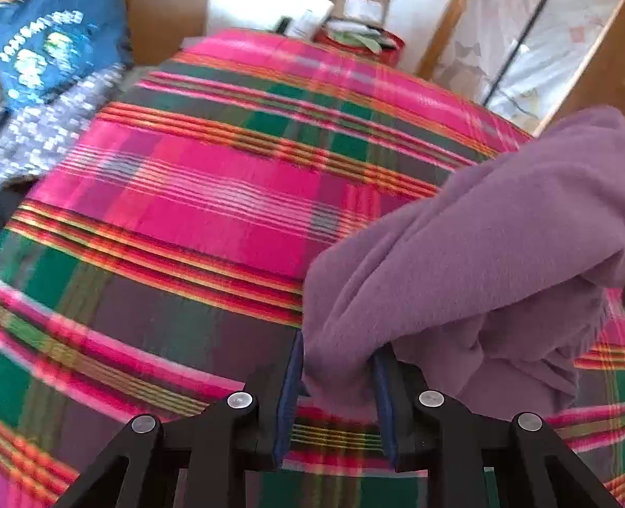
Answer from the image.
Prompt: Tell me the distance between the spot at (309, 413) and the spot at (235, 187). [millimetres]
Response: approximately 155 mm

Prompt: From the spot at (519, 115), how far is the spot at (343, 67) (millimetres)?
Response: approximately 1550 mm

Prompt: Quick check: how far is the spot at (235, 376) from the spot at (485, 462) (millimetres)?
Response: approximately 122 mm

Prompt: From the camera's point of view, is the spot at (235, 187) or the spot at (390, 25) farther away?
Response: the spot at (390, 25)

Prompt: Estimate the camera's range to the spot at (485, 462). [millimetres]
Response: approximately 60 mm

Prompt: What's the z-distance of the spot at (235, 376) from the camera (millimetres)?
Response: approximately 151 mm

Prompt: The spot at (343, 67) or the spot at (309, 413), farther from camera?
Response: the spot at (343, 67)

